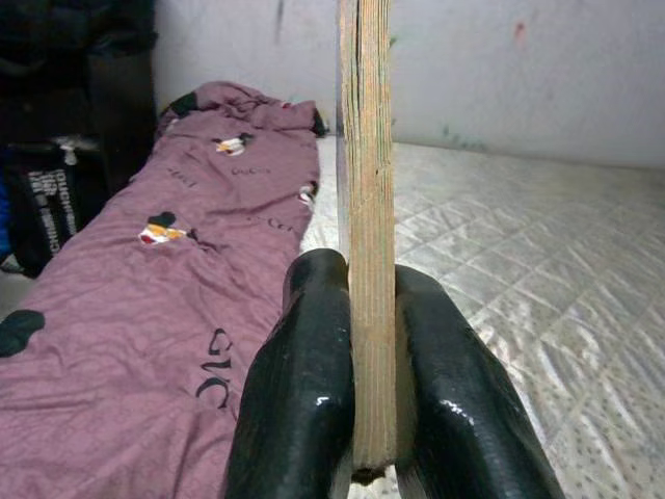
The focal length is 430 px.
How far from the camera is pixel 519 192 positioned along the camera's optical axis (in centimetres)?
117.2

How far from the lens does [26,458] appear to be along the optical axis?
0.377m

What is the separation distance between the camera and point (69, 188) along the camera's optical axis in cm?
116.1

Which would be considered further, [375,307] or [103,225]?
[103,225]

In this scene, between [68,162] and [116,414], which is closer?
[116,414]

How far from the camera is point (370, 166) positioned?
77 millimetres

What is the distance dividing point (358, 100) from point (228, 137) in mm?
1151

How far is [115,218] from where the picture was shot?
810mm

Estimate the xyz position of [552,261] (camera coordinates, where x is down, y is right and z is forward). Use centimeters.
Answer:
(2.7, 45.0, 86.9)

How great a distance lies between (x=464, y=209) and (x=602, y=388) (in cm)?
54.0

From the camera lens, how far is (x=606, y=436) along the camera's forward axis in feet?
1.703

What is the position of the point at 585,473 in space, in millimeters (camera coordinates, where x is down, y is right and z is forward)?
(255, 284, 475)

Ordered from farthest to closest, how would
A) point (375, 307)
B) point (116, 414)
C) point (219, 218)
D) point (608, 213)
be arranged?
1. point (608, 213)
2. point (219, 218)
3. point (116, 414)
4. point (375, 307)

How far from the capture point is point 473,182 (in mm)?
1202

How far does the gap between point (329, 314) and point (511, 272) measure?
821 millimetres

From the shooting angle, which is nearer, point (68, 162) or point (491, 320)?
point (491, 320)

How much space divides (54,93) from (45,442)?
3.001 feet

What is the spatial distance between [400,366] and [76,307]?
25.89 inches

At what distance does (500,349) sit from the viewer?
24.84 inches

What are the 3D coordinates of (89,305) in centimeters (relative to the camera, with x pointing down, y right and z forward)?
(8.2, -35.4, 60.6)

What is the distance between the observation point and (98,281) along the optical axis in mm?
654

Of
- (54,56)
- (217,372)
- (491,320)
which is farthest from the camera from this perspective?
(54,56)

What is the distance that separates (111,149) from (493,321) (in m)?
1.058
